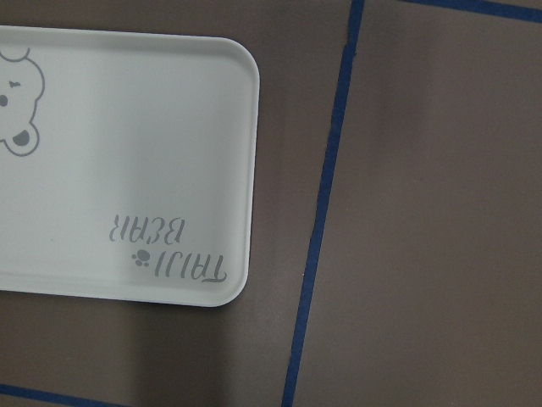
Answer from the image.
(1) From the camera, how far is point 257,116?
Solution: That's 326 mm.
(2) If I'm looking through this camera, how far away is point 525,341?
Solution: The depth is 345 mm.
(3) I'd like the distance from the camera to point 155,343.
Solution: It's roughly 355 mm from the lens.
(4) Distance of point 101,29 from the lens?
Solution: Estimated at 322 mm.
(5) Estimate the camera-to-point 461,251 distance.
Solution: About 336 mm from the camera.
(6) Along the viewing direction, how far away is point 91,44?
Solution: Close to 321 mm.
